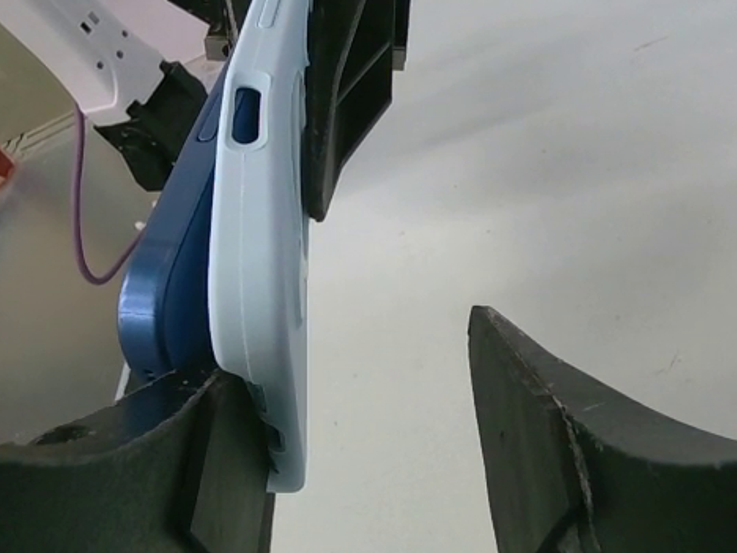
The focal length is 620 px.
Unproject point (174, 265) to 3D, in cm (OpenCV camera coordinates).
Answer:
(-3.2, -0.2, 10.3)

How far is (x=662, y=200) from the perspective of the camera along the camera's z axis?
15.37 inches

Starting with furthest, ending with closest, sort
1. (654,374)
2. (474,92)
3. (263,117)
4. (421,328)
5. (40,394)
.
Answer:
(40,394) → (474,92) → (421,328) → (654,374) → (263,117)

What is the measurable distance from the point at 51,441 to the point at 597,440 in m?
0.063

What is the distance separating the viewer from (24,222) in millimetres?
806

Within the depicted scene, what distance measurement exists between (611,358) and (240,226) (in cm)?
30.4

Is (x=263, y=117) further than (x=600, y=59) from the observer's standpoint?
No

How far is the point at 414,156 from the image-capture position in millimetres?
525

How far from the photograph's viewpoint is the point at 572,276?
1.286 ft

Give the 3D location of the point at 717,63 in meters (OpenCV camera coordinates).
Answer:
(0.251, -0.153, 0.428)

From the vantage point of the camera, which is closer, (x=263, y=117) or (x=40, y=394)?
(x=263, y=117)

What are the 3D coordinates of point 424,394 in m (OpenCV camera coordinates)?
(0.036, 0.075, 0.397)

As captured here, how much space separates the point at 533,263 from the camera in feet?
1.350

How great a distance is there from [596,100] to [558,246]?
136mm

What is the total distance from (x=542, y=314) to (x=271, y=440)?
0.975 feet

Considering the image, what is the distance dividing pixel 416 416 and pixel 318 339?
0.107 meters

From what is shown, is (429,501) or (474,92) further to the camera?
(474,92)

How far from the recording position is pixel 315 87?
184 mm

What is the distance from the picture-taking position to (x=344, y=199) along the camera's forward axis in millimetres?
538

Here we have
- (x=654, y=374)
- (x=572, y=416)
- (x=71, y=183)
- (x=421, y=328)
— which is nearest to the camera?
(x=572, y=416)

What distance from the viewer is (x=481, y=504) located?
0.344m

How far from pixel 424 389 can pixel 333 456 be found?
0.241ft

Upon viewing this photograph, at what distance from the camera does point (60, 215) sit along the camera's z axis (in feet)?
2.528
